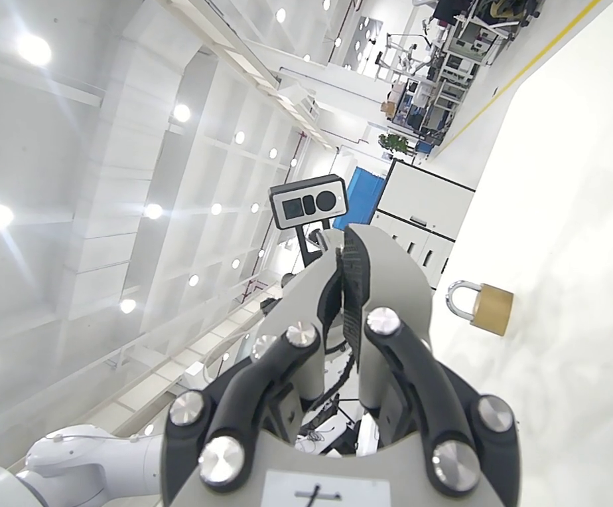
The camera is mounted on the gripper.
Say the depth of the padlock located at (491, 308). Use metres. Round it. Number only.
0.3
Could you estimate how far the spot at (564, 408) is from the camera, in metres? Round it. Number only.
0.2
What's the 3D distance the padlock located at (491, 308) to the spot at (485, 70), in metres? Round it. Number only.
6.2
Find the distance between the spot at (596, 220) and the spot at (34, 0). Use metres. Round it. Number only.
3.6
Let me know the depth of the spot at (49, 66). Use metres. Round it. Number only.
2.5
Could you work out the distance between the spot at (268, 255) and the spot at (49, 66), in metres? Round it. Number only.
4.9
What's the distance to the spot at (485, 70) from the camera position, in metres? Round it. Number only.
4.8
The spot at (76, 58) and the spot at (564, 408): distance, in metres? Round it. Number only.
3.8
